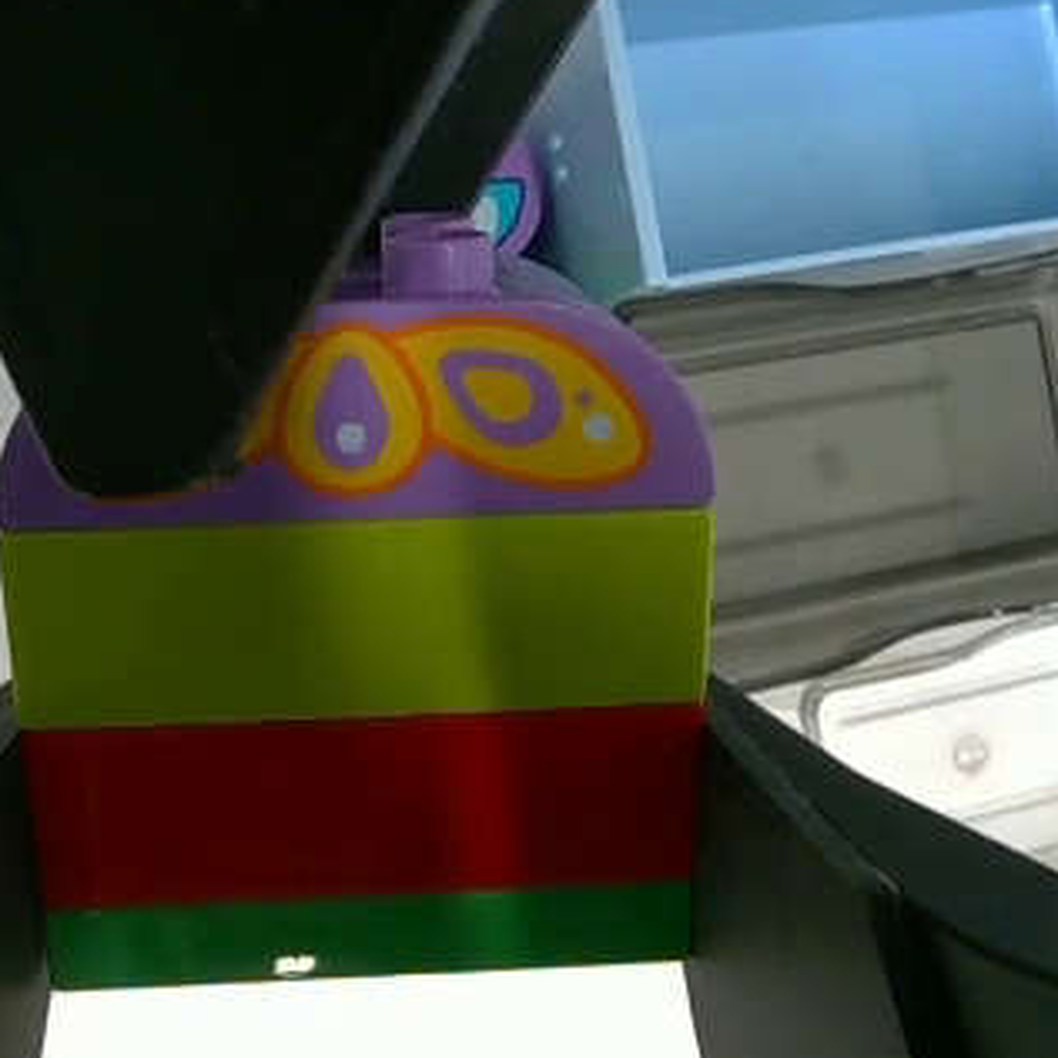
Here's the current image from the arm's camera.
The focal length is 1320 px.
1. How long is the lime-green brick near 527,611, measured along its longest visible side? (in m) Round it.
0.06
